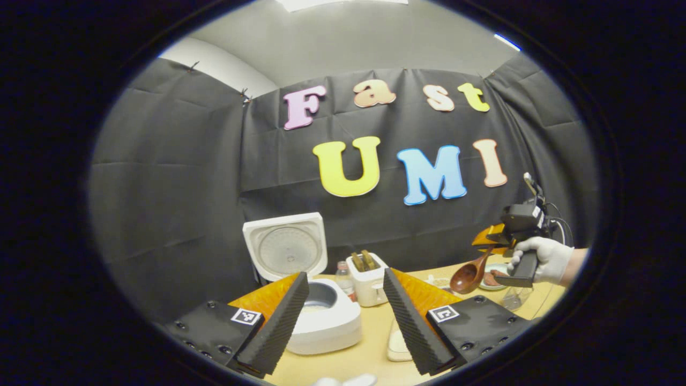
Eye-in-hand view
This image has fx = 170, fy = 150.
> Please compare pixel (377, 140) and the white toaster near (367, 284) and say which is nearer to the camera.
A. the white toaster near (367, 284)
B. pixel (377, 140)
A
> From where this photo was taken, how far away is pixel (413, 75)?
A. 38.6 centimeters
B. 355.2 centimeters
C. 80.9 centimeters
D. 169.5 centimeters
C
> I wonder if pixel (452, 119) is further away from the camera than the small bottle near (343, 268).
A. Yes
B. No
A
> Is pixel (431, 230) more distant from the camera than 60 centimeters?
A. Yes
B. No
A
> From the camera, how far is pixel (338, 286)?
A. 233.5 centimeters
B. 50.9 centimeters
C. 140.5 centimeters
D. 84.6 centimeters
B
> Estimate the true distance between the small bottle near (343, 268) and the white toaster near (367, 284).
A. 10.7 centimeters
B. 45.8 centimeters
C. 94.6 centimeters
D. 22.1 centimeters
A
